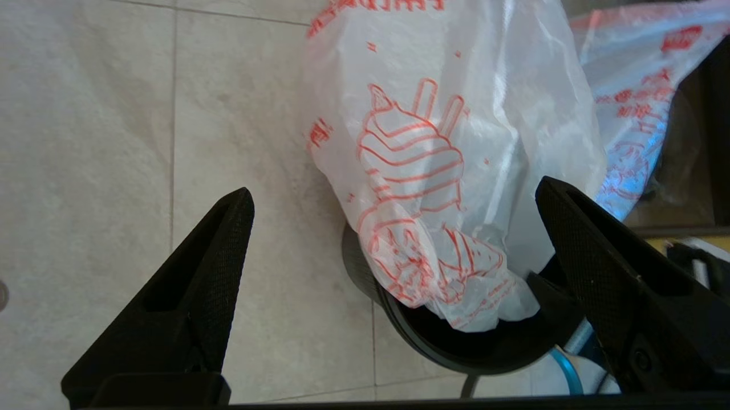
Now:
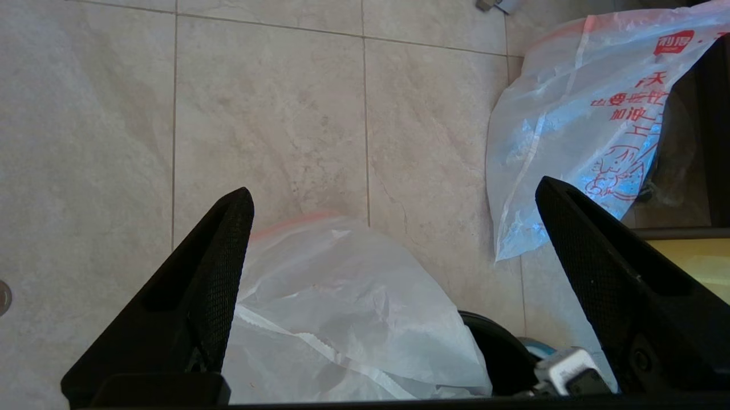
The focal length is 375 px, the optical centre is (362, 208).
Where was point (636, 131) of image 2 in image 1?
[642, 128]
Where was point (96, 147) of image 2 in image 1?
[93, 143]
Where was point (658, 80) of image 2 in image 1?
[665, 76]
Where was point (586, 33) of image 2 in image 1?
[591, 28]
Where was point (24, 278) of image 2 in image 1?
[20, 276]
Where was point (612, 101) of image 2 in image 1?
[618, 98]
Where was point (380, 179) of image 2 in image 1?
hidden
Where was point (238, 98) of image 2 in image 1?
[238, 94]
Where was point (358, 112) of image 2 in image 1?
hidden
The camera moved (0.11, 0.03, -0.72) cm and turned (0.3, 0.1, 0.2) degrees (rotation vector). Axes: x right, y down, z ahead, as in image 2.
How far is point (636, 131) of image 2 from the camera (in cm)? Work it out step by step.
Match in image 1: (642, 128)
Lens distortion: small
With the camera's turn undone = (642, 128) rotated by (-0.3, -0.1, -0.2) degrees = (640, 129)
Shift in x = 640 − 636 = 4 px, too small to triangulate
Depth ≈ 56.7 cm
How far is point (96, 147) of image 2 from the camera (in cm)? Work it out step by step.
Match in image 1: (93, 143)
Lens distortion: small
With the camera's turn undone = (93, 143) rotated by (-0.3, -0.1, -0.2) degrees = (92, 146)
Shift in x = 92 − 96 = -4 px, too small to triangulate
Depth ≈ 53.8 cm
